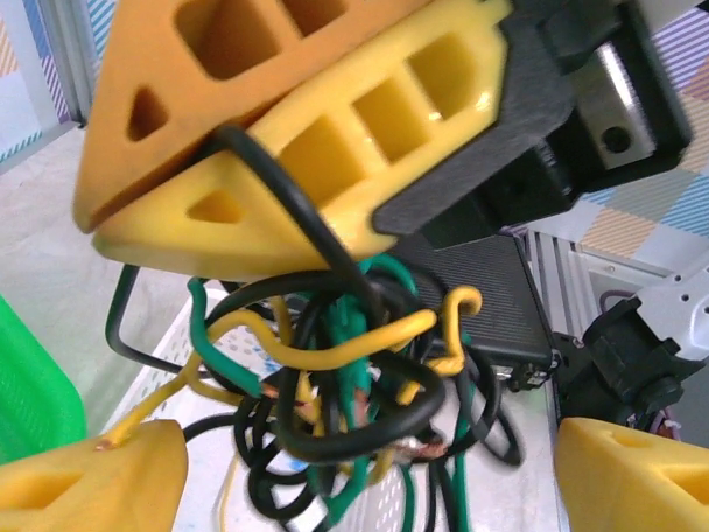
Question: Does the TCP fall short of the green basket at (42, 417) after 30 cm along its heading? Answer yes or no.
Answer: No.

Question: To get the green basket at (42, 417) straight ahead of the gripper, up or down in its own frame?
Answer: Move down.

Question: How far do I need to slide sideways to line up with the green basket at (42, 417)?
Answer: It's 22.7 cm left.

